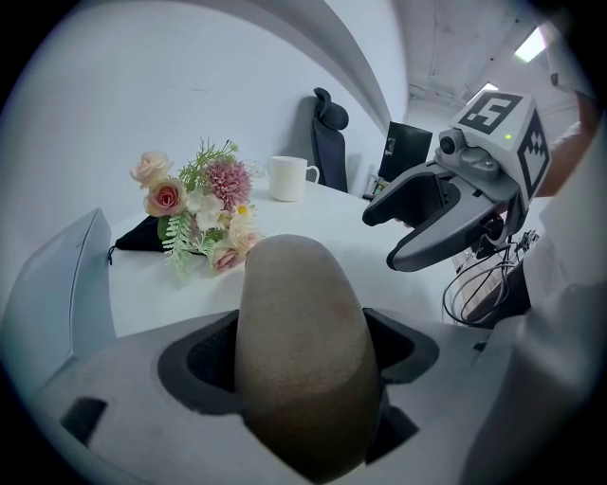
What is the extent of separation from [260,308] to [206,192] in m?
0.135

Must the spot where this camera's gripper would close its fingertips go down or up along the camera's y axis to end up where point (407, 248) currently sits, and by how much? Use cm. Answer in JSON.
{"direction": "up", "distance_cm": 4.8}

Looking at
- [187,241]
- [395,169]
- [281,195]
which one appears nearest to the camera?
[187,241]

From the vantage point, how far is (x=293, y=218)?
0.855 feet

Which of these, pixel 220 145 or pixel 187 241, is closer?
pixel 187 241

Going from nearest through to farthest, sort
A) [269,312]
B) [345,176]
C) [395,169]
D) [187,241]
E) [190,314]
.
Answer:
[269,312]
[190,314]
[187,241]
[345,176]
[395,169]

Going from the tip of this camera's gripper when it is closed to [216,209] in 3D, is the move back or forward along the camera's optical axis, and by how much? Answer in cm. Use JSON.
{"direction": "forward", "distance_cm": 2.1}

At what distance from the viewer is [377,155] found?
199.5 centimetres

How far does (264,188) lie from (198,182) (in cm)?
27.5

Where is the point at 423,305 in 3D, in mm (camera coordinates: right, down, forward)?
(148, 82, 140)

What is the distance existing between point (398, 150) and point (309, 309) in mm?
1439

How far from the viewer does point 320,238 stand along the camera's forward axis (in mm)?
222

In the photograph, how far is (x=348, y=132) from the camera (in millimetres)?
1027

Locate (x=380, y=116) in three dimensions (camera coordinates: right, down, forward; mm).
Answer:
(1065, -1746, 1490)

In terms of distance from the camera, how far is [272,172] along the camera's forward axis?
30.1 cm

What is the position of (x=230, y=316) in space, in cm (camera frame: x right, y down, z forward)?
(-4.3, 4.5, 7.3)

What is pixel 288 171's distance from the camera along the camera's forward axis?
0.292m

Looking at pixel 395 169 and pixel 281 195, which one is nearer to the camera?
pixel 281 195

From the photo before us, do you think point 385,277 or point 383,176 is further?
point 383,176

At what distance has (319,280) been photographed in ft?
0.271

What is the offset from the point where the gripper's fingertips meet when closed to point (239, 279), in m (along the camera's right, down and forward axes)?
(-0.073, -0.013, 0.024)

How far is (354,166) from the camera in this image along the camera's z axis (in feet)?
4.612

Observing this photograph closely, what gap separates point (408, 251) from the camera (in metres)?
0.086

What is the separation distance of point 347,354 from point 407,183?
0.553 feet

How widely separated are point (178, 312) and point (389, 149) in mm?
1499

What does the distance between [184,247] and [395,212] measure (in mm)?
234

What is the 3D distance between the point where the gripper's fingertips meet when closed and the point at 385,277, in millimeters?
119
